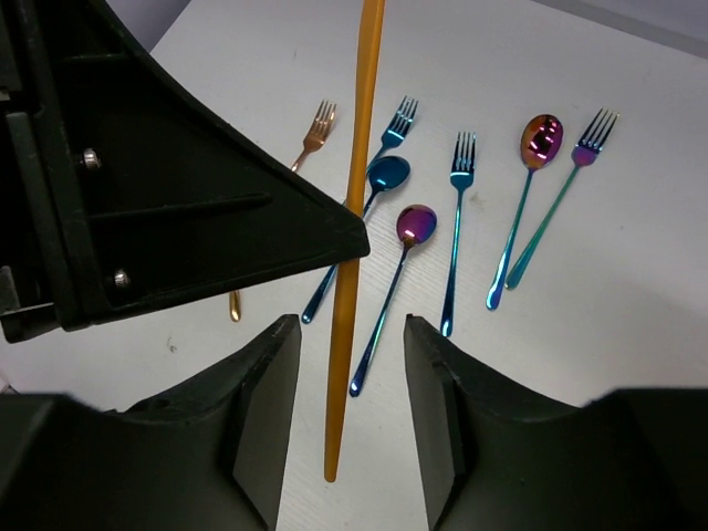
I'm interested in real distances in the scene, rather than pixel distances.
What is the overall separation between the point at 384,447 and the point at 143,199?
1.163ft

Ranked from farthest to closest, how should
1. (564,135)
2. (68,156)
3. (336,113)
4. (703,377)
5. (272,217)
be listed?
(336,113) > (564,135) > (703,377) > (272,217) > (68,156)

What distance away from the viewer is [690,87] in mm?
446

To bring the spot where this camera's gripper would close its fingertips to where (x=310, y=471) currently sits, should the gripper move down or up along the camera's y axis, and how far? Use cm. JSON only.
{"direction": "down", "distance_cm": 17.3}

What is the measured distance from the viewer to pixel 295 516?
1.299 feet

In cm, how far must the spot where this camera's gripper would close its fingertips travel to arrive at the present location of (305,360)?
29.8

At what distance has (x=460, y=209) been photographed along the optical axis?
44.8cm

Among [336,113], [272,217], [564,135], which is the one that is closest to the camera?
[272,217]

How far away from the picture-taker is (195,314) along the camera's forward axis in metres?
0.467

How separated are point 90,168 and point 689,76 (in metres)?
0.568

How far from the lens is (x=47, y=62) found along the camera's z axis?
93 millimetres

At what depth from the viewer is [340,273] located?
5.67 inches

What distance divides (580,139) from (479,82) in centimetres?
12.6

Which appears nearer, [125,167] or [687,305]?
[125,167]

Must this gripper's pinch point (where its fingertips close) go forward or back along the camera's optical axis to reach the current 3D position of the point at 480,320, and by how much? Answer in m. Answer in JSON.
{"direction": "forward", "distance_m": 0.269}

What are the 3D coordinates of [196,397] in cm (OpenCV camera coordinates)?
(-2.7, 2.4, 7.6)

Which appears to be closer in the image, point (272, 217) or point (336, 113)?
point (272, 217)

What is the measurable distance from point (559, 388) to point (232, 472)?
1.272ft

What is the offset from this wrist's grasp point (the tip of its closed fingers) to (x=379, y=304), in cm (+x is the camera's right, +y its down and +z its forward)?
(3.0, 2.0, 28.9)

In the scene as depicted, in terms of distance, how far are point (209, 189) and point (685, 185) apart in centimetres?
47.8

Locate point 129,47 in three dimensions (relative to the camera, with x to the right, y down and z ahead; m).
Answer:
(-0.052, -0.051, 0.102)

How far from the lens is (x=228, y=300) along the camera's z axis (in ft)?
1.526

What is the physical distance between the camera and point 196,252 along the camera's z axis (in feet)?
0.381

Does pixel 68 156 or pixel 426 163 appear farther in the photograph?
pixel 426 163

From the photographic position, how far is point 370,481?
394mm

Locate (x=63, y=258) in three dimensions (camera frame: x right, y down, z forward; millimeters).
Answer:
(-63, -1, 96)

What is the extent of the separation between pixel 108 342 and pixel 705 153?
2.122 ft
